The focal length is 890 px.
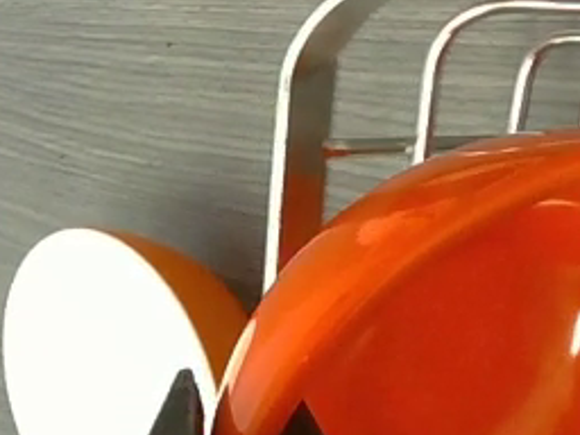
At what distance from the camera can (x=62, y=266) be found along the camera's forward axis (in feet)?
0.999

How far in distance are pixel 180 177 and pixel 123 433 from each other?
98mm

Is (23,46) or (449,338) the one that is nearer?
(449,338)

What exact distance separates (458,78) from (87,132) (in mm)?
177

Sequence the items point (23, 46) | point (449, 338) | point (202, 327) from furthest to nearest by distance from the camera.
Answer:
point (23, 46)
point (202, 327)
point (449, 338)

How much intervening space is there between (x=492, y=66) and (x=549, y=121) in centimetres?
2.2

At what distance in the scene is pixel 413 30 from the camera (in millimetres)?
266

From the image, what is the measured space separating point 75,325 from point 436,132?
0.142m

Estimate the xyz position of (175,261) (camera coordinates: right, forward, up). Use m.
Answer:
(-0.038, 0.292, -0.015)

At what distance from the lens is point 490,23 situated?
250mm

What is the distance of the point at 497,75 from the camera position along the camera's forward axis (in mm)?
250

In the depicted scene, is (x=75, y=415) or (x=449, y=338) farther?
(x=75, y=415)

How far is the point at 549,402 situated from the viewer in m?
0.172

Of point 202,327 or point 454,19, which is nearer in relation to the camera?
point 454,19

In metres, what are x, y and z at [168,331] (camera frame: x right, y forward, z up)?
(-0.039, 0.281, -0.037)

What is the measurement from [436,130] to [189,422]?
0.165m

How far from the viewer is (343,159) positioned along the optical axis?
0.289 m

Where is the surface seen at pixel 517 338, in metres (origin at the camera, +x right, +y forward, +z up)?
(0.043, 0.170, -0.023)

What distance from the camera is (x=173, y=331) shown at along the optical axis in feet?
0.909

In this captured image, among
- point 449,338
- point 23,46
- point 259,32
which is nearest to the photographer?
point 449,338

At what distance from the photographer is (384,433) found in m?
0.165

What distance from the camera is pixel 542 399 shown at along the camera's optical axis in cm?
17.2

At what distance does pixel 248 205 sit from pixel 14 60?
153 millimetres
